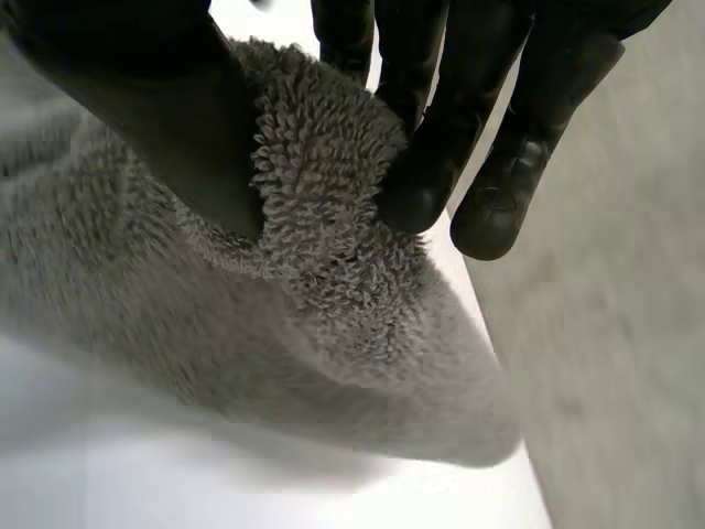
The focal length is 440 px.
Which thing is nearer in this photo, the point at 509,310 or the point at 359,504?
the point at 359,504

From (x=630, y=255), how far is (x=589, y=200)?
90 mm

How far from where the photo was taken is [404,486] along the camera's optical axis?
0.344 metres

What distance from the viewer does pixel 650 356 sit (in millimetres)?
511

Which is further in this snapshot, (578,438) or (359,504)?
(578,438)

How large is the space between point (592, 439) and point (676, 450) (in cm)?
8.4

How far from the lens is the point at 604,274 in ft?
1.827

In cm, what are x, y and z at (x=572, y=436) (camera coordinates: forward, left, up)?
(54.5, -28.3, -22.3)

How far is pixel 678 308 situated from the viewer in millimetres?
503

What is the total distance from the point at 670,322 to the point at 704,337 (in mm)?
34

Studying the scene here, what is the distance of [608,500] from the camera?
1.672 ft

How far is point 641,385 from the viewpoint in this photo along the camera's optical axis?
511mm

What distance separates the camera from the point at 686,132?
0.530m

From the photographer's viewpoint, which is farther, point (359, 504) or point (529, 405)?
point (529, 405)

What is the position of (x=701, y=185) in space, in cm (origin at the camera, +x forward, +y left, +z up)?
(51.2, -42.0, 9.0)

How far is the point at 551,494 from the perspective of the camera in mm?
547

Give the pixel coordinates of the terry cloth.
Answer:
(321, 177)

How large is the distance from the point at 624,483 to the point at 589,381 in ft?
0.383
